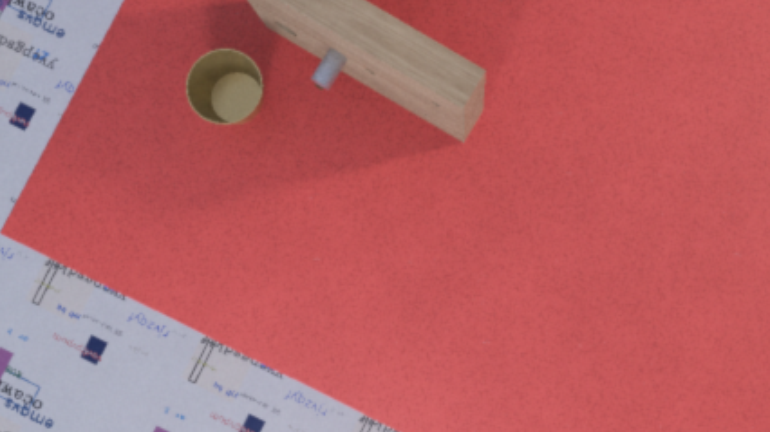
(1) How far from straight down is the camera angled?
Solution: 7°.
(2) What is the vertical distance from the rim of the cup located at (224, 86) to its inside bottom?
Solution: 0.05 meters.
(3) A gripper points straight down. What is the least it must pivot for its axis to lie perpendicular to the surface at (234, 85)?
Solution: 0°.
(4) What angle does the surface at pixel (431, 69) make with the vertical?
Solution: 90°.
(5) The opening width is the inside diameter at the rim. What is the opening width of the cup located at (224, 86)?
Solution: 0.07 meters.
